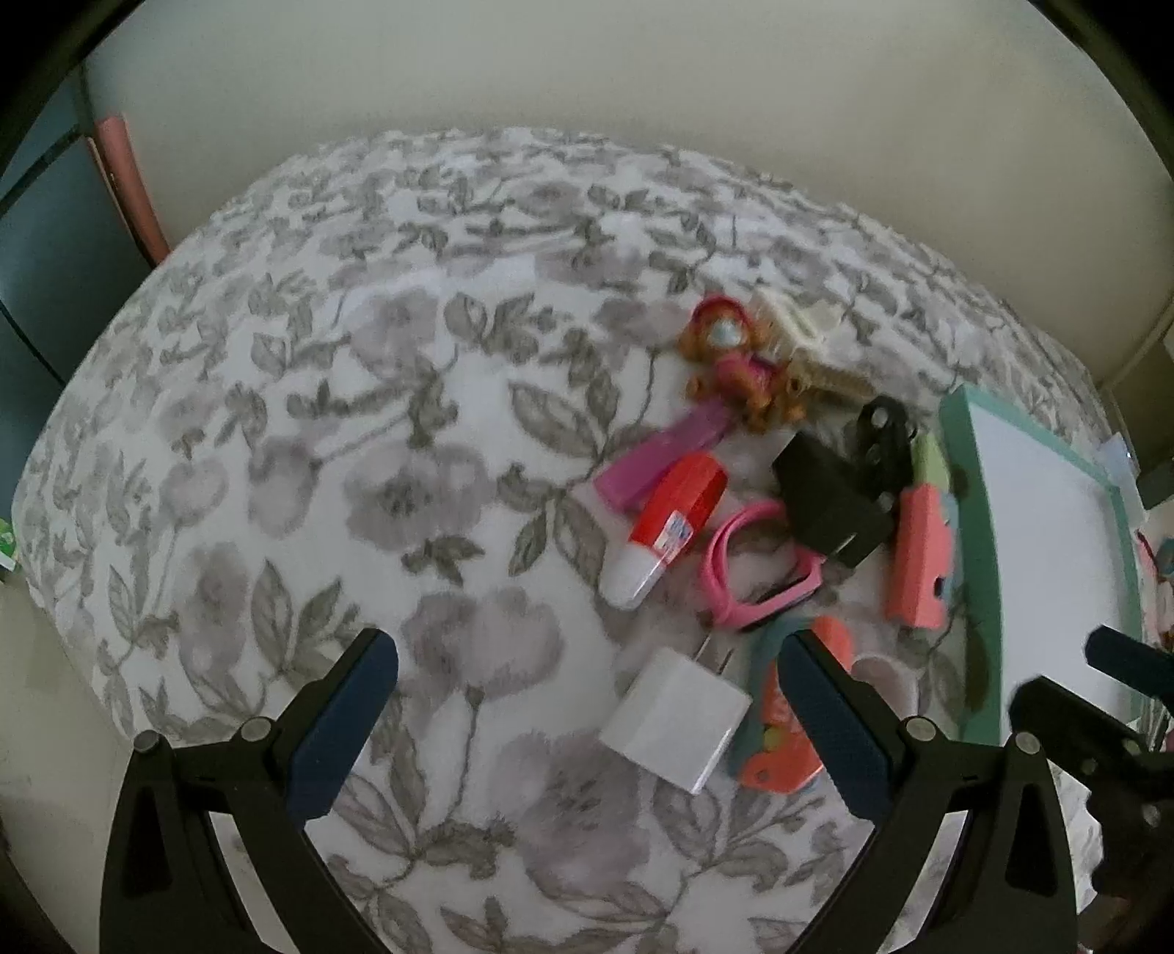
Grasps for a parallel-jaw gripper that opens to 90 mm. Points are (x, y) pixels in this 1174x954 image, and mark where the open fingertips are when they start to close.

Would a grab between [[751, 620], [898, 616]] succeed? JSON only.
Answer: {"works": false, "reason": "misses"}

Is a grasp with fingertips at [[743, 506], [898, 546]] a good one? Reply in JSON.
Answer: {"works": true}

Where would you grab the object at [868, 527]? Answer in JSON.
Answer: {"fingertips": [[751, 484], [877, 495]]}

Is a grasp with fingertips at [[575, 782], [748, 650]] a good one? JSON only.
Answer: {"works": true}

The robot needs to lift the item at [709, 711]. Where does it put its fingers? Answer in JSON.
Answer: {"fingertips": [[616, 779], [720, 658]]}

